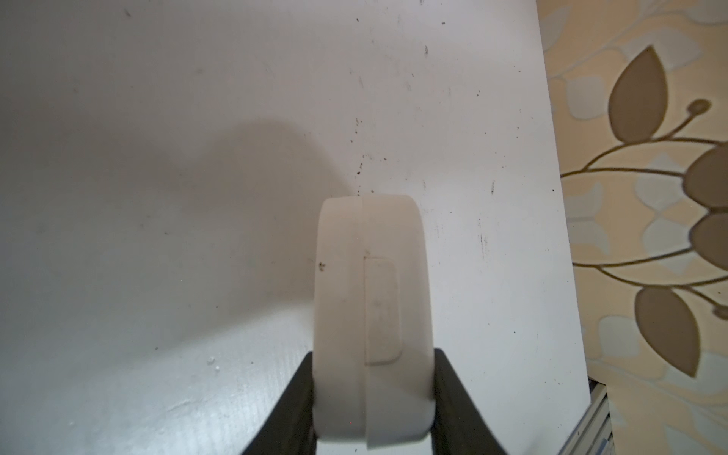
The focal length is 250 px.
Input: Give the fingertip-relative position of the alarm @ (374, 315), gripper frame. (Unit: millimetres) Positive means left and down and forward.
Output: -2, -28, -3
